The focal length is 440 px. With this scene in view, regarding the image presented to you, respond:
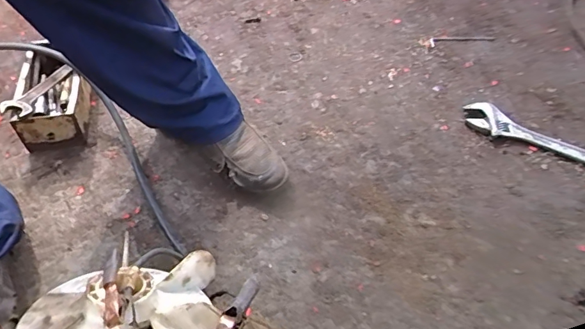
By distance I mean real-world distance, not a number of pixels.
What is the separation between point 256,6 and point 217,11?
92 mm

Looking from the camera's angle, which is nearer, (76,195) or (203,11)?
(76,195)

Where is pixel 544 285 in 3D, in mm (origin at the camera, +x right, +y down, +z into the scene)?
(351, 169, 666)

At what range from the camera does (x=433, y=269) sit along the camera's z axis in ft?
2.171

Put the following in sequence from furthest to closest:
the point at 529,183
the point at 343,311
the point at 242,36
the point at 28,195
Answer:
the point at 242,36 > the point at 529,183 > the point at 28,195 > the point at 343,311

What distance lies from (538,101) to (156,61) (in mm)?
709

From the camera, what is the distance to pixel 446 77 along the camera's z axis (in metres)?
0.902

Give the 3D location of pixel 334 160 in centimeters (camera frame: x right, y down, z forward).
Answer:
(6.9, -0.7, 75.6)

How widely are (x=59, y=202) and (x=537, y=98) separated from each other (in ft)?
2.891

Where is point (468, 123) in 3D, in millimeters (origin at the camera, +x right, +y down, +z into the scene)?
(314, -75, 823)

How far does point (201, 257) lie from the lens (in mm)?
462

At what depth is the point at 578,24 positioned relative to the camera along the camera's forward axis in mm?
1021

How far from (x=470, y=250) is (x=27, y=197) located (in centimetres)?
68.8

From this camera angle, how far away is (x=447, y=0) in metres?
1.057

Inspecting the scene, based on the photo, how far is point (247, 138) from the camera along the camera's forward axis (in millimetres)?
710

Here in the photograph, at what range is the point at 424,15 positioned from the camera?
1.028m

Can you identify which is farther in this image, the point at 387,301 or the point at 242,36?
the point at 242,36

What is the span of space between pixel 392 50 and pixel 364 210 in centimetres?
40.0

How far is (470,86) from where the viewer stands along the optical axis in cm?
88.8

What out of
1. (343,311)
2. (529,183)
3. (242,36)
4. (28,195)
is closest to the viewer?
(343,311)

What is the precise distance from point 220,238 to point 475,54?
65.3cm

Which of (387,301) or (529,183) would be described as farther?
(529,183)

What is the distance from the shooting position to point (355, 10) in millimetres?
1016
